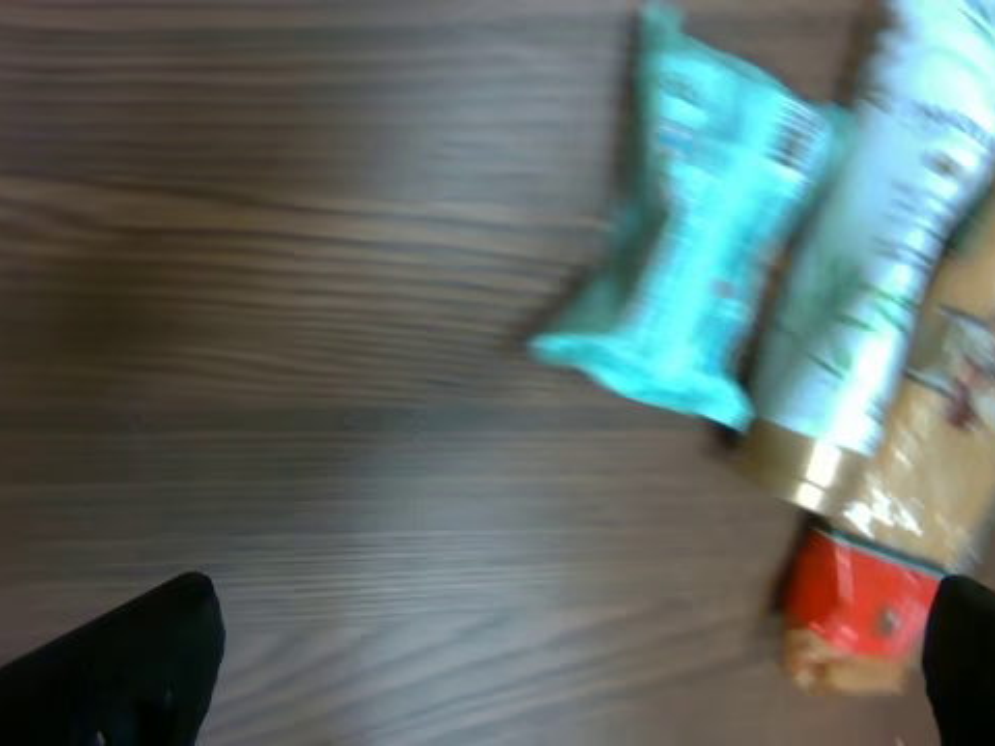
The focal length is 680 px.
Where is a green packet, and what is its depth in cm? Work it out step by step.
Location: (736, 144)
Edges: (635, 398), (748, 64)
Span in pixels = sqrt((748 - 635)^2 + (398 - 64)^2) = 353 px
Physical span: about 11.9 cm
Distance = focal length * physical span / span in pixels = 680 * 11.9 / 353 = 22.9 cm
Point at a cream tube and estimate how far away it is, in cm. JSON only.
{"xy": [967, 63], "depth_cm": 23.4}
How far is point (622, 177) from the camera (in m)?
0.241
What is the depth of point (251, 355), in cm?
22.7
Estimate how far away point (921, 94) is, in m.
0.233
